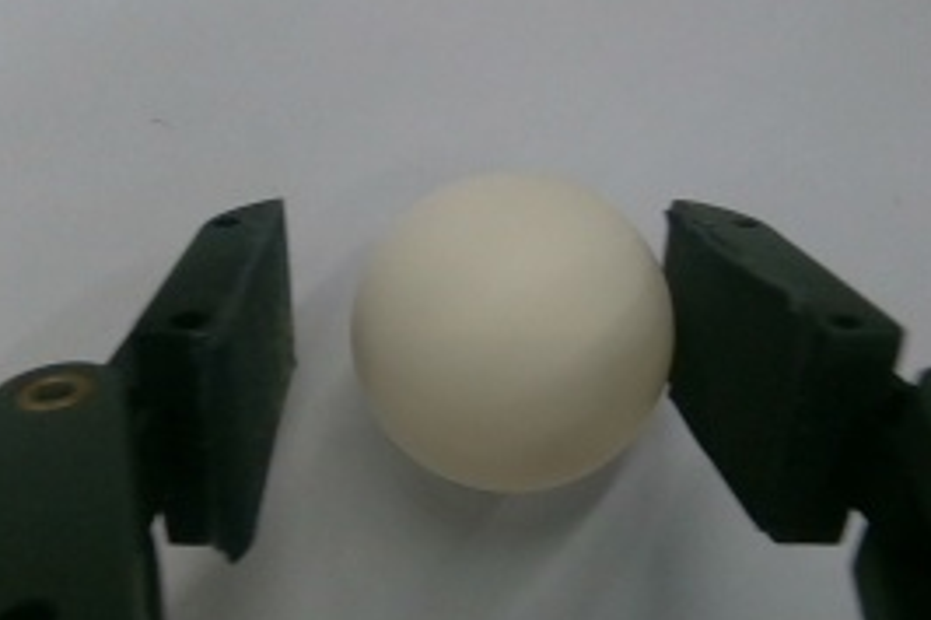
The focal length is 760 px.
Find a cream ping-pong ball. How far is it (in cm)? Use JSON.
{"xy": [512, 331], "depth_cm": 7.9}
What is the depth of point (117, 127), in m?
0.123
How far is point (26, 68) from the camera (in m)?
0.126
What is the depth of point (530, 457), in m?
0.084
